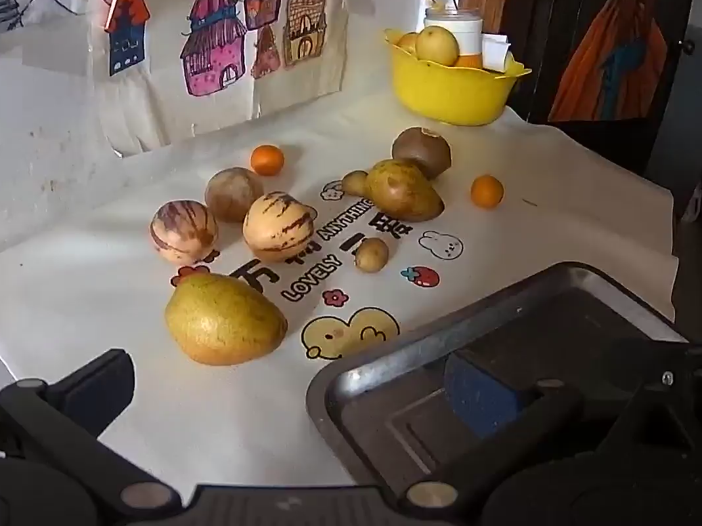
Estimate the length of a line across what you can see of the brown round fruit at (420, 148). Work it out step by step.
Actual size ≈ 6.5 cm
Edge pixels: (398, 135), (450, 166)
Size in pixels = √((450 − 398)² + (166 − 135)²) = 61 px
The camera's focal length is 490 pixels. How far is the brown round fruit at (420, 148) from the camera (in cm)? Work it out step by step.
Depth = focal length × actual size ÷ size in pixels = 490 × 6.5 ÷ 61 = 52.2 cm
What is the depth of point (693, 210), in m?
1.726
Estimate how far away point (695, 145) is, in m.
1.450
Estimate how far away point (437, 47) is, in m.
0.554
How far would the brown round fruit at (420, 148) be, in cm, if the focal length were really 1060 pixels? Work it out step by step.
Depth = focal length × actual size ÷ size in pixels = 1060 × 6.5 ÷ 61 = 113.0 cm
